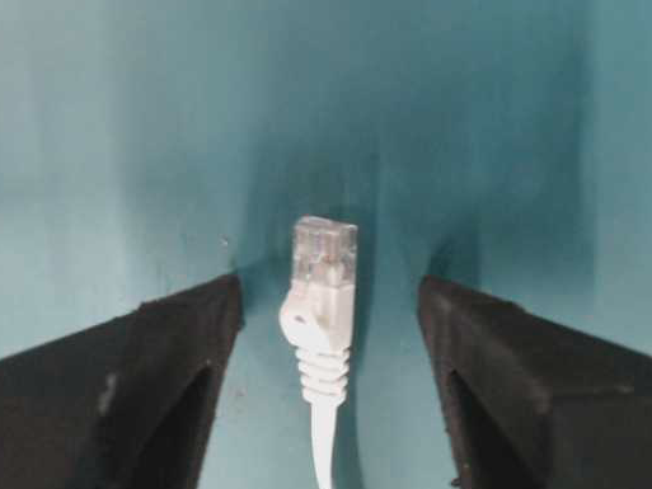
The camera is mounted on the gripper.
Q: What's the camera's distance to the teal table at (95, 102)?
A: Roughly 0.170 m.
Q: Tell me the distance from the viewpoint to pixel (310, 339).
A: Looks like 0.165 m.
Q: Quick one: depth of pixel (375, 214)?
A: I'd estimate 0.167 m.
Q: Range to pixel (510, 57)?
A: Its depth is about 0.159 m.
Q: Looking at this photo, what's the depth of pixel (308, 158)?
A: Pixel (308, 158) sits about 0.167 m away.
